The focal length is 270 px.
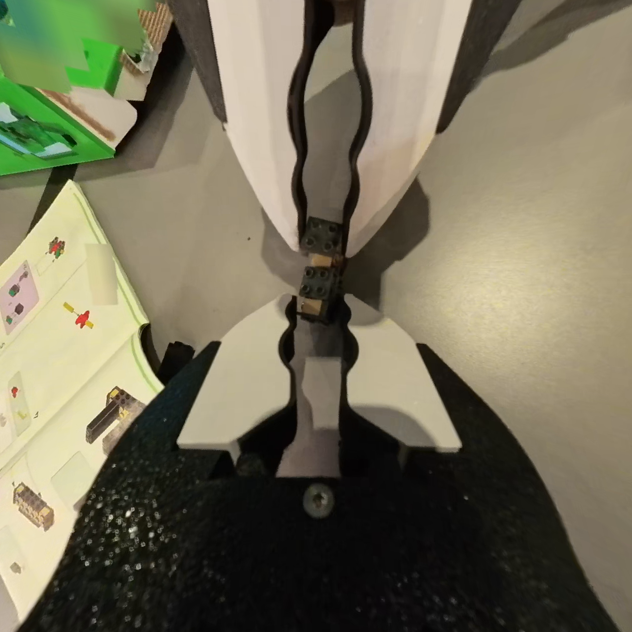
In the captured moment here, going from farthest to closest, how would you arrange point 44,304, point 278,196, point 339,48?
point 44,304
point 339,48
point 278,196

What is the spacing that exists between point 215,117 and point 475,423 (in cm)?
27.5

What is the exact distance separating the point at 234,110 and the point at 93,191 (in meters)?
0.26

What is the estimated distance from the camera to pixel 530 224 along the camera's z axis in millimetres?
125

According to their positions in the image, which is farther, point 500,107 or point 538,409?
point 500,107

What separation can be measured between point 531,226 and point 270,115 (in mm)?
125

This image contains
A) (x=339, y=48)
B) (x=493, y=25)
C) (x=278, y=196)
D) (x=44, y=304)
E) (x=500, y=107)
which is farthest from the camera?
(x=44, y=304)

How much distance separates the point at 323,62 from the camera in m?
0.19

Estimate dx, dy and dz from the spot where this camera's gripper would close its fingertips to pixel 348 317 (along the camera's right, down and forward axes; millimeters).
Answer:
(13, 10, -32)

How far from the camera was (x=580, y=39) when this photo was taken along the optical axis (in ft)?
0.44

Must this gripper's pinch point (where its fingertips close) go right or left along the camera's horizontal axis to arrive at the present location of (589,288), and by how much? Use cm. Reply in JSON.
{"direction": "right", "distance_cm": 11.5}

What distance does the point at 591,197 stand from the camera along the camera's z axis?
0.12m

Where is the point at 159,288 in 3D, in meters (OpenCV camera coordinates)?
(-0.118, -0.020, 0.199)

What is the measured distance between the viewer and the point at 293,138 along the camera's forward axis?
9.0 centimetres

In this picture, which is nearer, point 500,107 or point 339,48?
point 500,107

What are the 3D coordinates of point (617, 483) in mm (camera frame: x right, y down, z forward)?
(110, 61, 97)

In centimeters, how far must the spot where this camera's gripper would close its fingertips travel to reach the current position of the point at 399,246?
5.3

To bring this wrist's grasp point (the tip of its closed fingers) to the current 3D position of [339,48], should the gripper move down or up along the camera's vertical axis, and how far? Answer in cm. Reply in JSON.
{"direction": "up", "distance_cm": 18.2}

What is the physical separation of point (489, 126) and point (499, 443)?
0.526 ft

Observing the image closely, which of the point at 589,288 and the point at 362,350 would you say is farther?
the point at 589,288

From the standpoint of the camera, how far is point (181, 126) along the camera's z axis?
233mm

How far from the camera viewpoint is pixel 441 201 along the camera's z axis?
14.2 centimetres

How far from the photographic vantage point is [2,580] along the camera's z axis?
0.19 m

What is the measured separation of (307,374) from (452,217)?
113 mm

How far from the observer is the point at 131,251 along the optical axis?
219 mm

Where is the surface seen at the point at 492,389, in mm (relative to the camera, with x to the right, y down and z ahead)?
(78, 32, 116)
